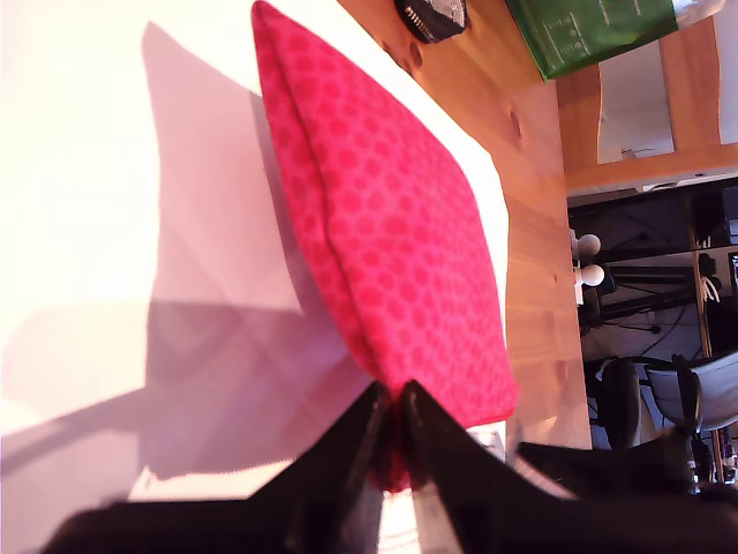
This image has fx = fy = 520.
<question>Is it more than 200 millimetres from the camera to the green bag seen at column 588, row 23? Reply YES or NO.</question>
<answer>YES</answer>
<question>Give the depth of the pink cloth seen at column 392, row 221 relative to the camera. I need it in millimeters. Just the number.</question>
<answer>136</answer>
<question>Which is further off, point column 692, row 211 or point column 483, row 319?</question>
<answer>point column 692, row 211</answer>
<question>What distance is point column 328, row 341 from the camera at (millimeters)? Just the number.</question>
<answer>217</answer>
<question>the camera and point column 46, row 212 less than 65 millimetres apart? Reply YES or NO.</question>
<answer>NO</answer>
